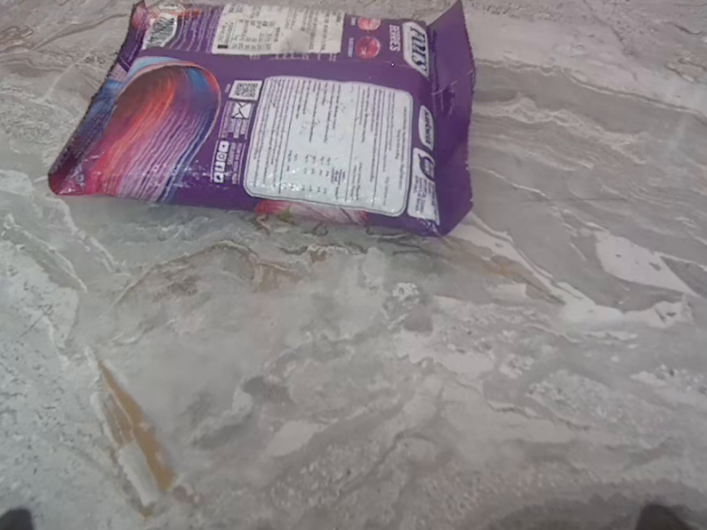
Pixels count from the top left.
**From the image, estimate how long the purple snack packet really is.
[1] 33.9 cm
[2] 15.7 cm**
2

